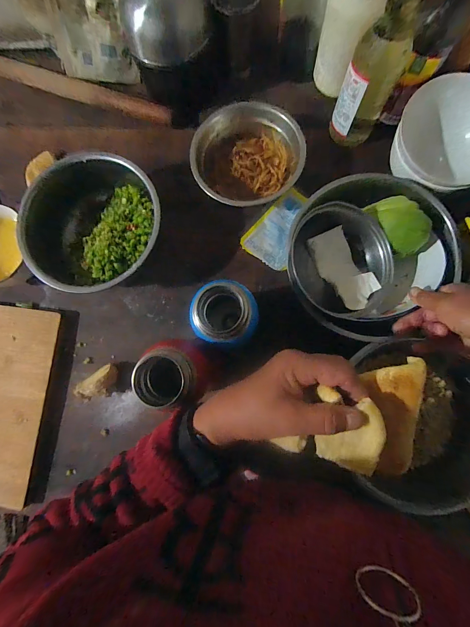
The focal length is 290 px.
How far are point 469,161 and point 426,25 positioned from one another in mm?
176

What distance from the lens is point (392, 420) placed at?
0.232 metres

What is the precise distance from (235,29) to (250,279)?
1.228ft

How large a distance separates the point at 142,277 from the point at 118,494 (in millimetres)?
305

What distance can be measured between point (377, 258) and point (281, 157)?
22.6cm

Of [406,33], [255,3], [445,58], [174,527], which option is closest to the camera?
[174,527]

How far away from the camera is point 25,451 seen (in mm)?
434

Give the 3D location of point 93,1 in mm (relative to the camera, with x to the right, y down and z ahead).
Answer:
(-208, -459, 425)

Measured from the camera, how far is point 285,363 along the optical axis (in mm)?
224

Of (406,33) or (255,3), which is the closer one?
(406,33)

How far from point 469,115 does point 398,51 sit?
0.447 ft

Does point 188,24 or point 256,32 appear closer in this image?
point 188,24

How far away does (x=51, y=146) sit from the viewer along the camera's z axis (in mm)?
525

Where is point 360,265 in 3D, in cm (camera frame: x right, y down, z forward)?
(16.9, -6.5, 38.9)

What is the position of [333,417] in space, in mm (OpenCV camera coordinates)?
(69, 73, 202)

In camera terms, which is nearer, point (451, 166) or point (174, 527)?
point (174, 527)

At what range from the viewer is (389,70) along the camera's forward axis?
36.5cm

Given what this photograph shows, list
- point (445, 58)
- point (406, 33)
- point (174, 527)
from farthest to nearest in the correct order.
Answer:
point (445, 58)
point (406, 33)
point (174, 527)

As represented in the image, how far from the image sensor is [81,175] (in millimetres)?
441

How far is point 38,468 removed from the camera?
43.3 cm

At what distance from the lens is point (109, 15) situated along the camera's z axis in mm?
440

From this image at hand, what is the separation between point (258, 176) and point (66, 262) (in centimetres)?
32.9

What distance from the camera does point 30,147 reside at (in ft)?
1.699
